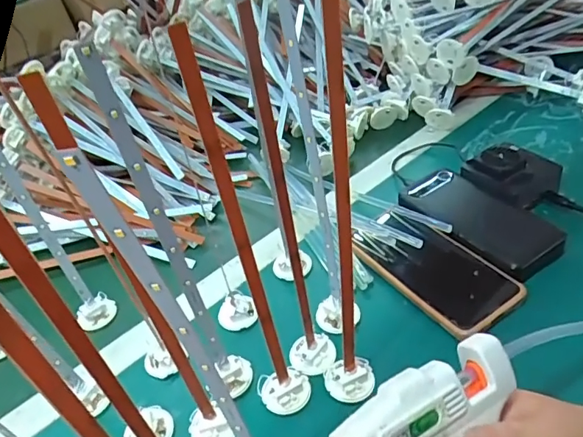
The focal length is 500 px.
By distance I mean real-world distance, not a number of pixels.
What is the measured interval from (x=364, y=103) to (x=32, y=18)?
3.756 feet

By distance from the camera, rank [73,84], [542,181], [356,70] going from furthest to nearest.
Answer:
[356,70] → [73,84] → [542,181]

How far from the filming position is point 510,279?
43.3cm

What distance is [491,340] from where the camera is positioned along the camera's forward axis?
0.918 ft

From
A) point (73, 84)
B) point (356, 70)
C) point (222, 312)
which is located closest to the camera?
point (222, 312)

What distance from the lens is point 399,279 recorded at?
456mm

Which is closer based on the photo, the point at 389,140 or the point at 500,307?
the point at 500,307

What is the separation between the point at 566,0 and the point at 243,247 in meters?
0.640

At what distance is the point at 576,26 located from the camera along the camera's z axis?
690 mm

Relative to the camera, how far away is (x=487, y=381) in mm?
275

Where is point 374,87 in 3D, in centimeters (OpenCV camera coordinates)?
(12.1, -19.1, 72.2)

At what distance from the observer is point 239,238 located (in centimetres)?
29.7

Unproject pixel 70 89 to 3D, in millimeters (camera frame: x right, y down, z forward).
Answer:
(-294, -172, 659)

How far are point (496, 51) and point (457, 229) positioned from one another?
34.7cm

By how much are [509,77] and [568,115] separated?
9.4cm

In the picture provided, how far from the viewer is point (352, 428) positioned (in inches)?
9.65

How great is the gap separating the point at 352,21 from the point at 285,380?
577 millimetres

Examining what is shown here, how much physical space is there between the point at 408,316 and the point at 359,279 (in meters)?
0.058

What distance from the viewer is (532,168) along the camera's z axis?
1.673 feet

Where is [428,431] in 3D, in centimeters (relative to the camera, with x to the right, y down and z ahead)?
(6.9, 10.7, 24.9)

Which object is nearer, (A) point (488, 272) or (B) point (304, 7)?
(A) point (488, 272)

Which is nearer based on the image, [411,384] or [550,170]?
[411,384]

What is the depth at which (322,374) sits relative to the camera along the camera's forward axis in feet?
1.325
